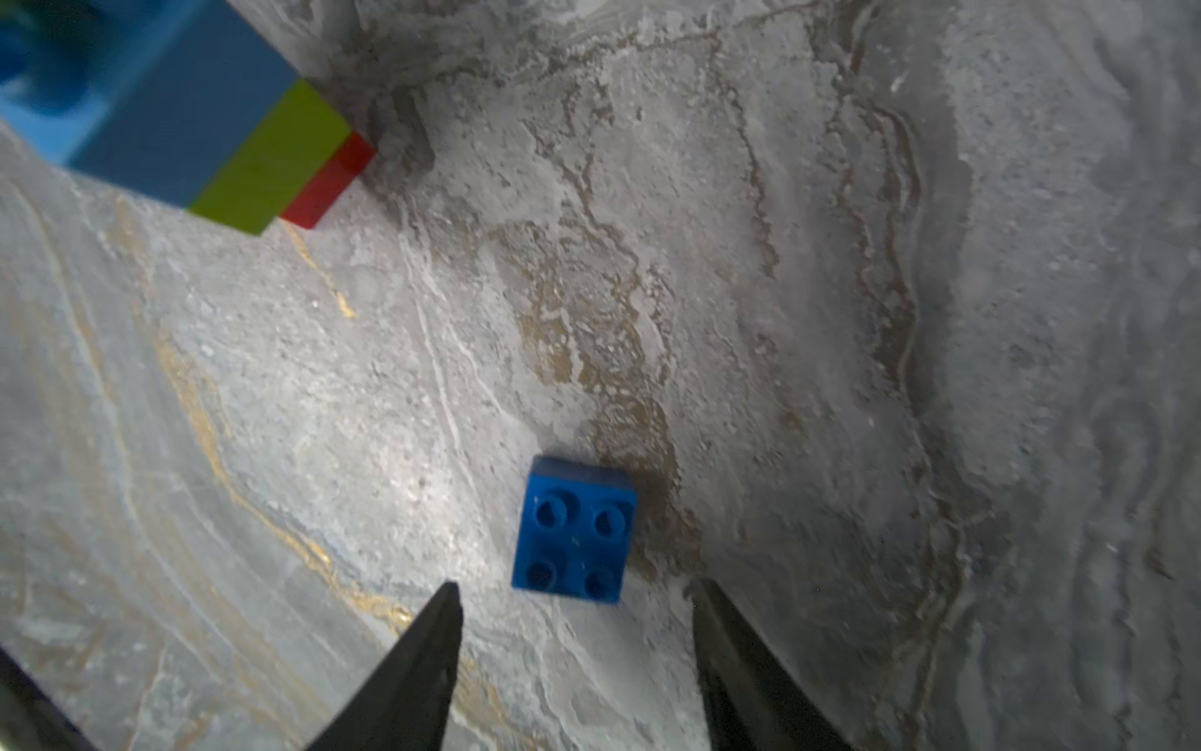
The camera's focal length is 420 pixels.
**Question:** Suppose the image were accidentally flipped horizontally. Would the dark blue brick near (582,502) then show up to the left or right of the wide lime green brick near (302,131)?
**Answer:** Left

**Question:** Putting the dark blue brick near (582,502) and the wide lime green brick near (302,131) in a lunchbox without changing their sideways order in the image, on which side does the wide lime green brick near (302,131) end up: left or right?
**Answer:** Left

